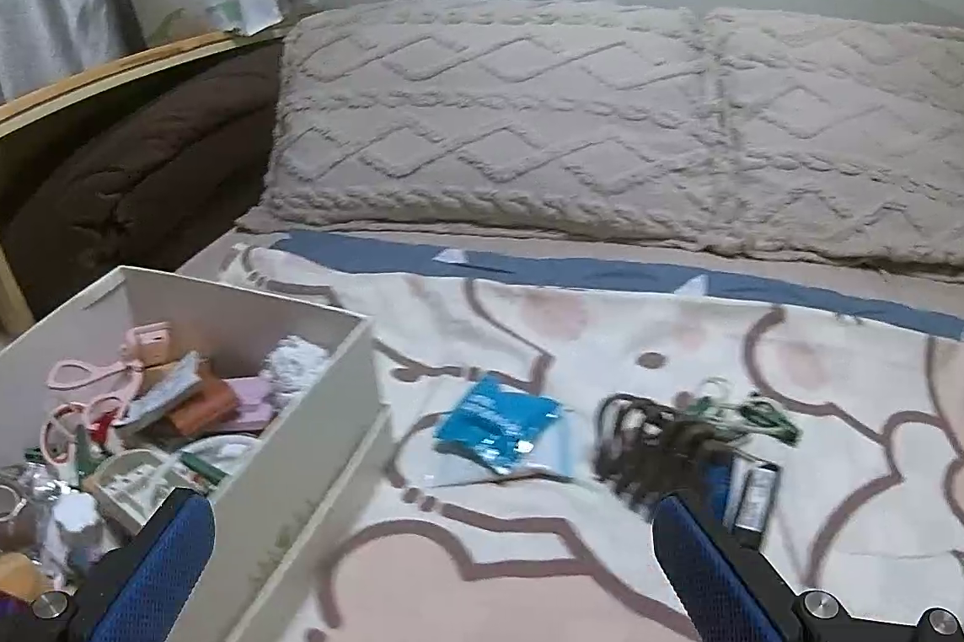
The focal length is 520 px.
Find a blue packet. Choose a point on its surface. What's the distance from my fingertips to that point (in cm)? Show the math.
Where the fingertips would meet: at (440, 487), depth ≈ 12.9 cm
Blue packet: at (499, 424), depth ≈ 33.8 cm
Forward = object depth - fingertip depth = 33.8 - 12.9 = 20.9 cm
Right of the fingertips ≈ 4.0 cm
Down from the fingertips ≈ 1.6 cm
Straight-line distance = √(forward² + right² + down²) = √(20.9² + 4.0² + 1.6²) = 21.3 cm
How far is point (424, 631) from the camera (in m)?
0.247
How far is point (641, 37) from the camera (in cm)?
58.4
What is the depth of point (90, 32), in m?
0.684
